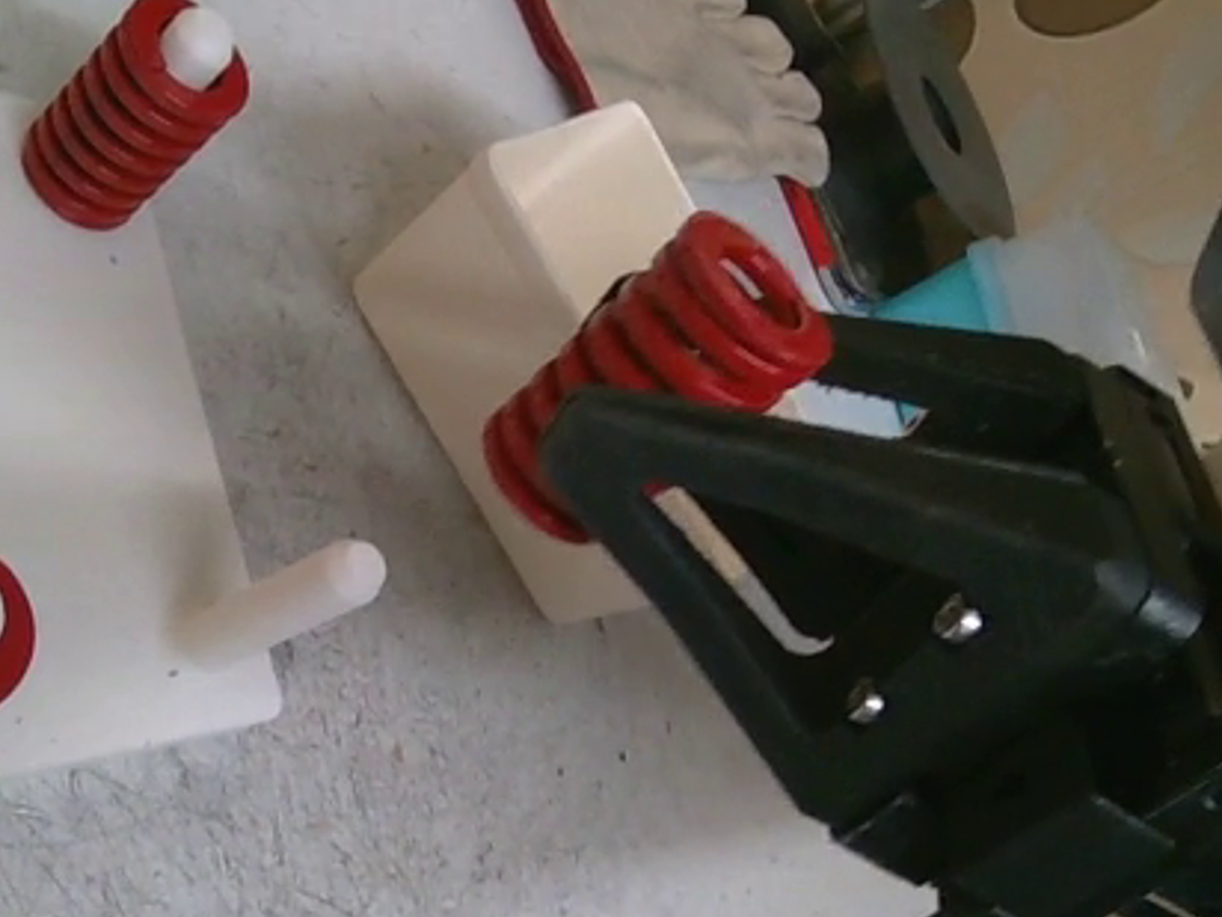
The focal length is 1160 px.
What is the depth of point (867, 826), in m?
0.183
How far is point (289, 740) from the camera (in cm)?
29.5
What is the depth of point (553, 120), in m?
0.498
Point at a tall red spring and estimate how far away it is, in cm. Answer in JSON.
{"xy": [120, 126], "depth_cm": 24.9}
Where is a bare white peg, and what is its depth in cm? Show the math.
Pixel: (200, 43)
Endpoints: (171, 73), (223, 20)
Size in the image = sqrt((223 - 171)^2 + (73 - 20)^2) = 74 px
Real size: about 1.6 cm
Depth = focal length * real size / size in the image = 1160 * 1.6 / 74 = 25.1 cm
